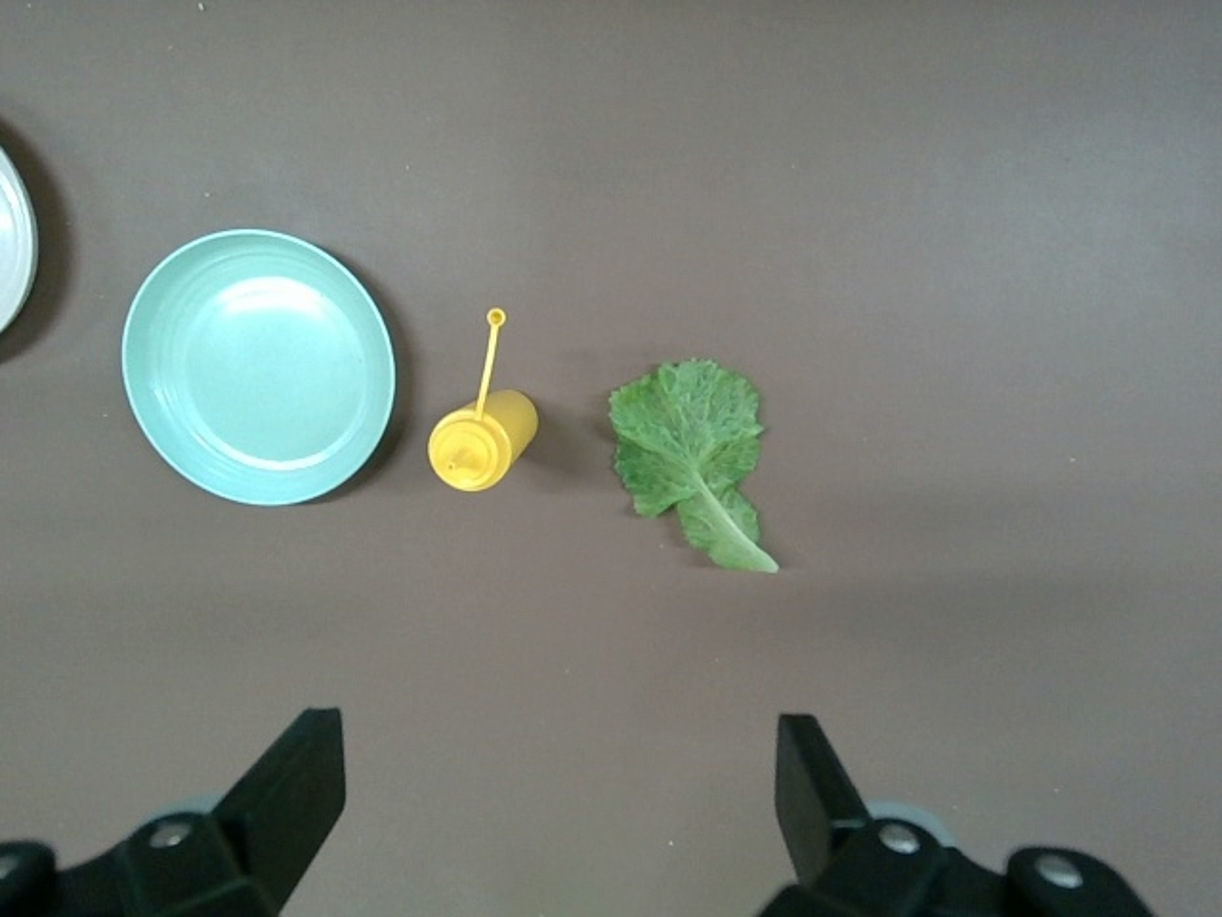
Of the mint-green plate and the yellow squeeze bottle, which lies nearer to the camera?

The yellow squeeze bottle is closer to the camera.

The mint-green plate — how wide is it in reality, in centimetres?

20.0 cm

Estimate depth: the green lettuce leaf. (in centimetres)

About 54.2 cm from the camera.

